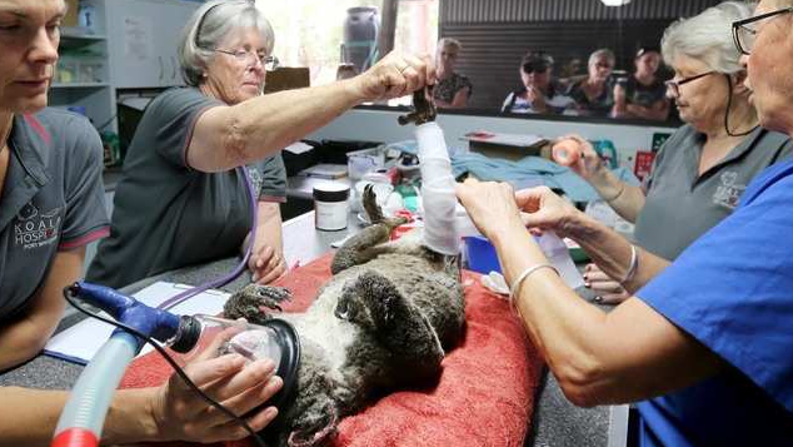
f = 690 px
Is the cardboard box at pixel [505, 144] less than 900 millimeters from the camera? no
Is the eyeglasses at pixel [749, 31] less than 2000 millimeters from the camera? yes
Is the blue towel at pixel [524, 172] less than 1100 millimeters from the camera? no
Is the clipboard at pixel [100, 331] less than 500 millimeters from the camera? no
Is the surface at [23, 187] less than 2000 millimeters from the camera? yes
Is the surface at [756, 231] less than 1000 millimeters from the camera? yes
